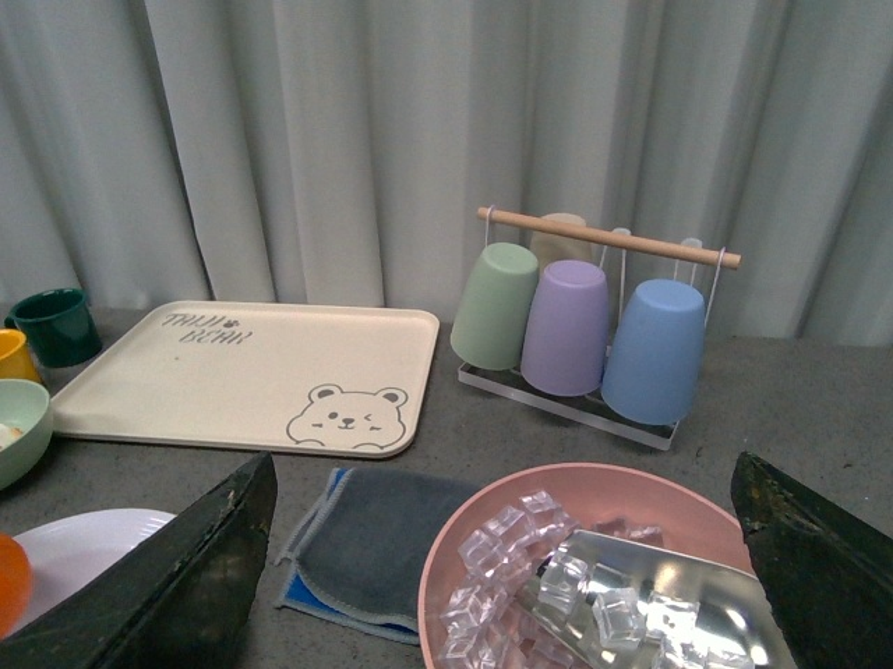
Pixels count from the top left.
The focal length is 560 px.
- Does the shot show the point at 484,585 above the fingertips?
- no
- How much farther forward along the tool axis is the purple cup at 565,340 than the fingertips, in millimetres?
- 339 millimetres
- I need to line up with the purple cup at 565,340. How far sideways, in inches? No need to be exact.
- right 4 inches
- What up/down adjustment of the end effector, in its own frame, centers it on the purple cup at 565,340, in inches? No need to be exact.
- down 7 inches
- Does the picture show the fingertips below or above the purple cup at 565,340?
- below
